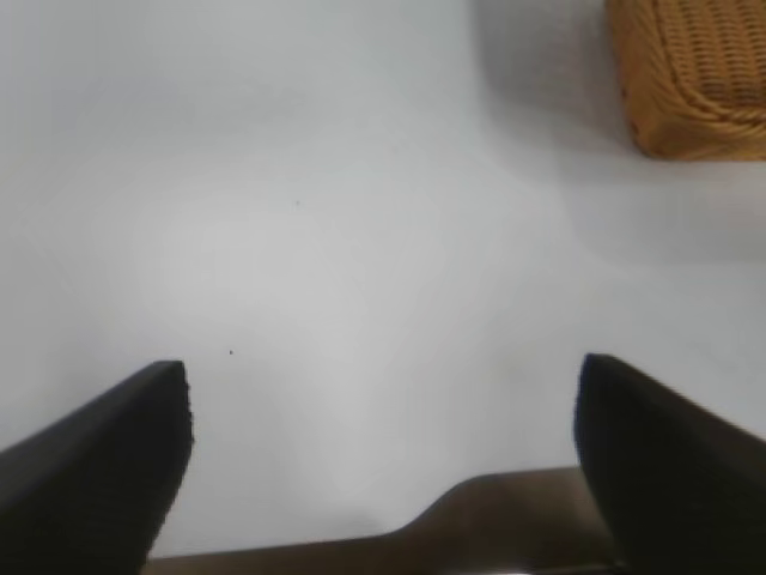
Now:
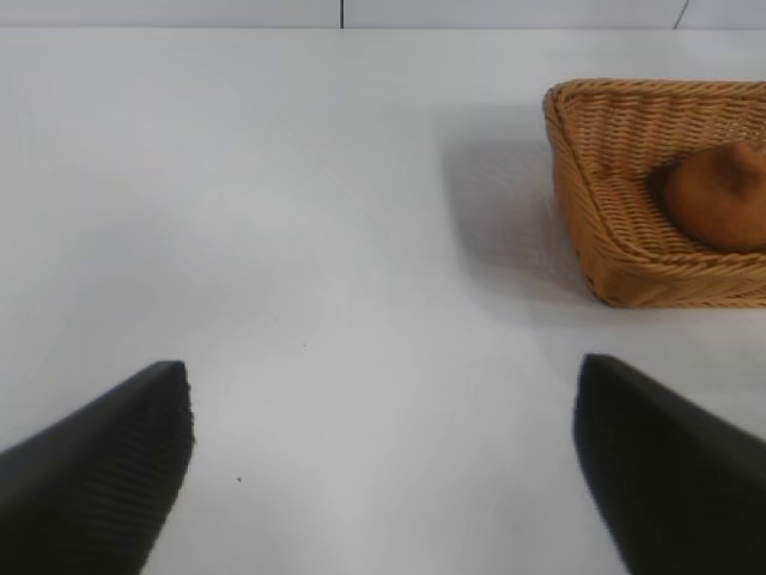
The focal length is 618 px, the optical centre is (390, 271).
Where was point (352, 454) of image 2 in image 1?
[352, 322]
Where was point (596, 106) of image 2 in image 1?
out of view
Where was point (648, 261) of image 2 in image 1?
[716, 119]
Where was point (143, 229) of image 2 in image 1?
[100, 40]
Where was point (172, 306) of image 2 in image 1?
[144, 142]
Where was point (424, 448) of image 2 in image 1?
[429, 317]
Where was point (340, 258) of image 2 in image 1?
[340, 86]
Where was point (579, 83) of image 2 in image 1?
out of view
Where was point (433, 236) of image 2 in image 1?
[452, 61]
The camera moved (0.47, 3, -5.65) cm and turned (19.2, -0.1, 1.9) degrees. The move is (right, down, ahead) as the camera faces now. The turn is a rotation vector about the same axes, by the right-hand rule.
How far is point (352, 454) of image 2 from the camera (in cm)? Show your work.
Match in image 1: (352, 322)
Lens distortion: small
With the camera's turn undone = (352, 322) rotated by (-19.2, 0.1, -1.9) degrees = (355, 546)
Parallax in y = 546 - 454 = 92 px
Pixels from centre = 546 - 271 = 275 px
Depth = (focal length × move down - pixels from centre × move ahead) / parallax = (618 × 3 - 275 × (-5.65)) / 92 = (1854 - (-1553.75)) / 92 = 3407.75 / 92 = 37.0 cm
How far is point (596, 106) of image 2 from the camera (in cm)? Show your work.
Match in image 1: out of view, so can't triangulate
Depth ≈ 48.8 cm
